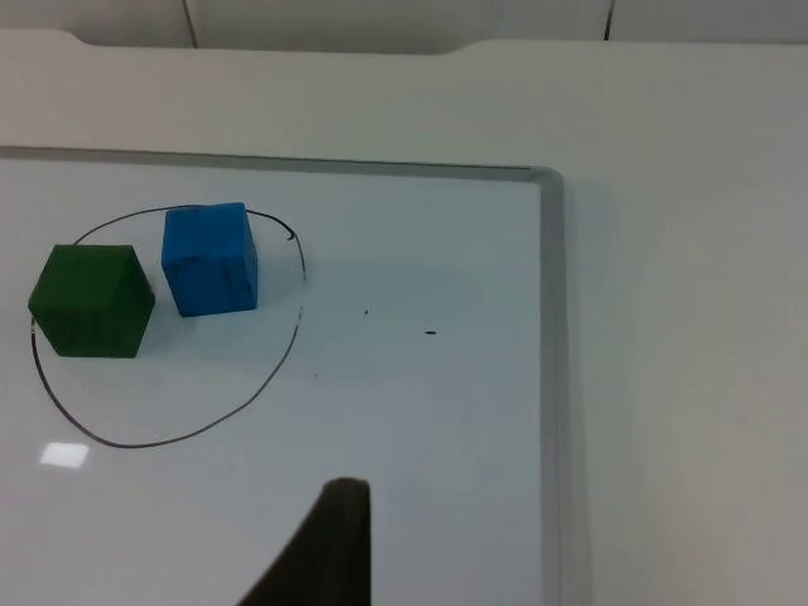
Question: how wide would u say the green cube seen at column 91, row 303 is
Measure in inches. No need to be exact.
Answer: 3 in

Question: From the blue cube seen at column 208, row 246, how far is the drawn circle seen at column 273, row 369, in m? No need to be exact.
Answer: 0.08 m

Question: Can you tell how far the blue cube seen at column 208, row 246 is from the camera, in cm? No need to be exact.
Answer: 46 cm

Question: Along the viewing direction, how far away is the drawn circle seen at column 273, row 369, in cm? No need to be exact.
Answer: 47 cm

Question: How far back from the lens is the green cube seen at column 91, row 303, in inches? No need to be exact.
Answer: 17 in

